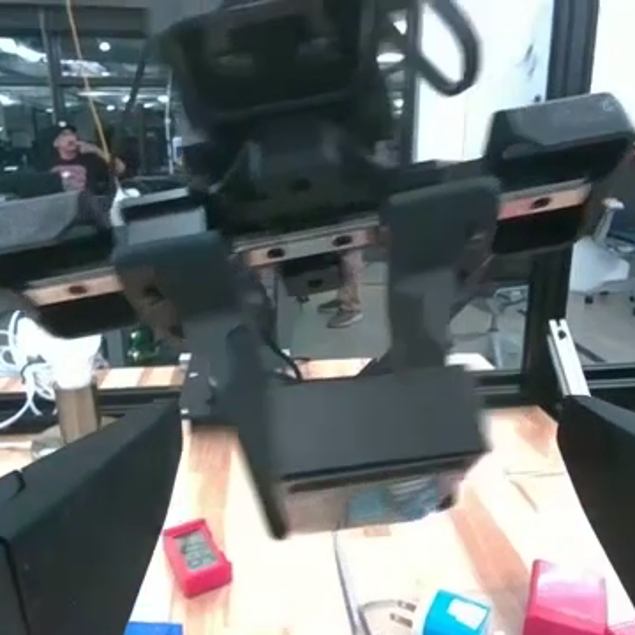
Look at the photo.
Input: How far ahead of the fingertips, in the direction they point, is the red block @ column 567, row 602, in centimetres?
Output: 17.3
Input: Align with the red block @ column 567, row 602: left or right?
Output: right
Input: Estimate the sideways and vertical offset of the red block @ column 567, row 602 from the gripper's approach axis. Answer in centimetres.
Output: right 13.7 and down 22.6
